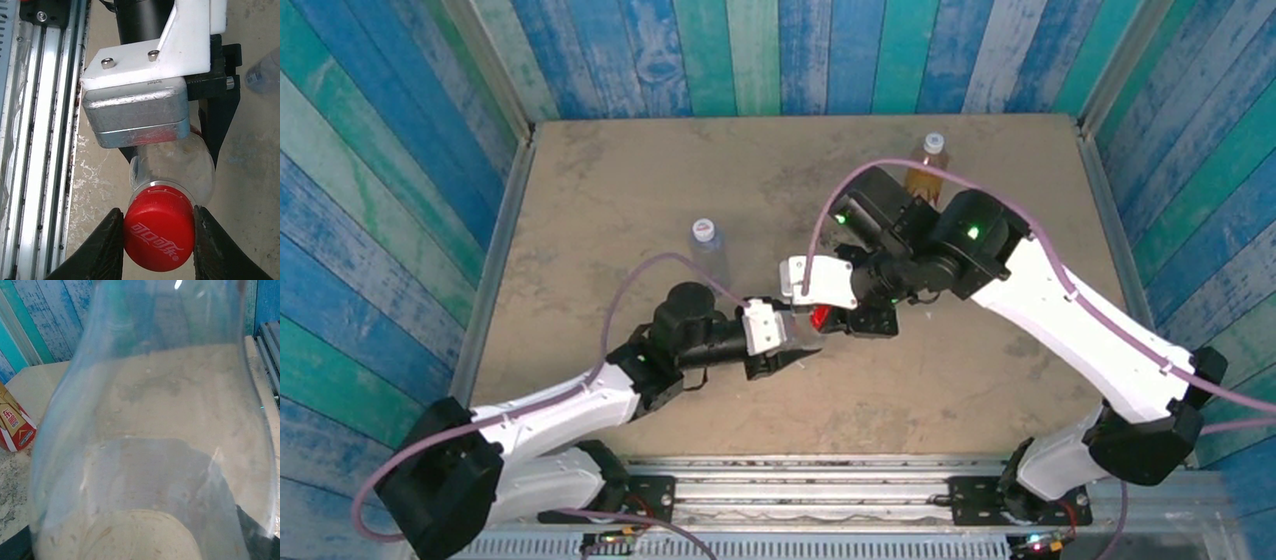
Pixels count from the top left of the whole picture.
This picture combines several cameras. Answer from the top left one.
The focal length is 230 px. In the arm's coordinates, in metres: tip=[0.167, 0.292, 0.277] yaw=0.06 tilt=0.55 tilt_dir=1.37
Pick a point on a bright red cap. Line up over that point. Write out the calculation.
Bright red cap: pixel (158, 236)
Spot straight below the gripper: (157, 216)
Gap right in the image ≈ 0.000 m
Gap up in the image ≈ -0.006 m
Image right, in the arm's axes = (cos(yaw), sin(yaw)) = (cos(0.06), sin(0.06)) = (0.998, 0.060)
Image up, in the arm's axes = (-sin(yaw), cos(yaw)) = (-0.060, 0.998)
Move = gap right * image right + gap up * image up = 0.000 * (0.998, 0.060) + (-0.006) * (-0.060, 0.998) = (0.000, -0.006) m
New position = tip + move = (0.167, 0.292) + (0.000, -0.006) = (0.167, 0.286) m
Length of the move = sqrt(0.000^2 + (-0.006)^2) = 0.006 m
Lined up before moving (within 0.02 m)? 0.006 < 0.02, so yes
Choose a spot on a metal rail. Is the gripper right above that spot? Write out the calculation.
Metal rail: pixel (31, 116)
Spot straight below the gripper: (157, 216)
Gap right in the image ≈ -0.153 m
Gap up in the image ≈ 0.080 m
Image right, in the arm's axes = (cos(yaw), sin(yaw)) = (cos(0.06), sin(0.06)) = (0.998, 0.060)
Image up, in the arm's axes = (-sin(yaw), cos(yaw)) = (-0.060, 0.998)
Move = gap right * image right + gap up * image up = -0.153 * (0.998, 0.060) + 0.080 * (-0.060, 0.998) = (-0.157, 0.071) m
New position = tip + move = (0.167, 0.292) + (-0.157, 0.071) = (0.010, 0.363) m
Length of the move = sqrt((-0.157)^2 + 0.071^2) = 0.172 m
Lined up (within 0.02 m)? 0.172 >= 0.02, so no
